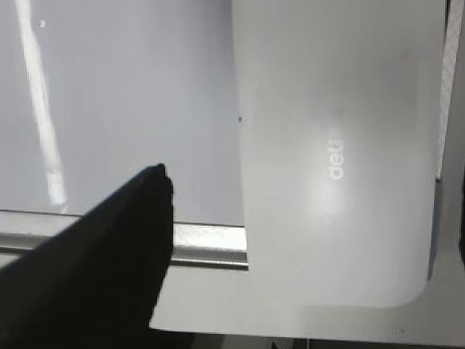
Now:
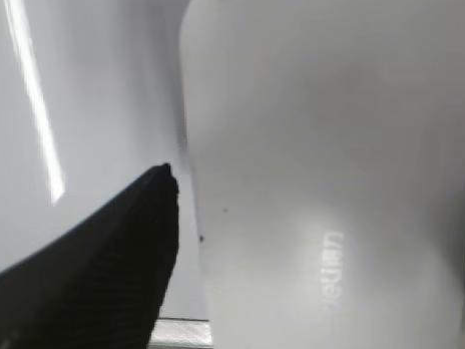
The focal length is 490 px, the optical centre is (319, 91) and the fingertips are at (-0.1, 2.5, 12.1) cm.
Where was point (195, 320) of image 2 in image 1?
[231, 226]
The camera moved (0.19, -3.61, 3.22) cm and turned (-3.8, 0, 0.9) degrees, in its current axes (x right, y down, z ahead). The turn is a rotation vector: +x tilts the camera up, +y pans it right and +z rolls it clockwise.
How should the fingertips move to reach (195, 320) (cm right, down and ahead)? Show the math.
Match in image 1: (231, 226)
Lens distortion: small
With the camera's turn undone = (231, 226) rotated by (3.8, 0, -0.9) degrees = (234, 193)
Parallax in y = 193 - 320 = -127 px
Pixels from centre = 193 - 91 = 102 px
Depth = (focal length × move down - pixels from centre × move ahead) / parallax = (490 × (-3.61) - 102 × 3.22) / (-127) = (-1768.9 - 328.44) / (-127) = -2097.34 / (-127) = 16.5 cm
Right of the camera = (x - centre x) × depth / focal length = (195 - 319) × 16.5 / 490 = -4.2 cm
Down from the camera = (y - centre y) × depth / focal length = (320 - 91) × 16.5 / 490 = 7.7 cm
From the fingertips = (right, down, depth) - fingertips = (-4.2, 7.7, 16.5) - (-0.1, 2.5, 12.1) = (-4.1, 5.2, 4.4) cm
If I closed now, would that point be between the fingertips? no
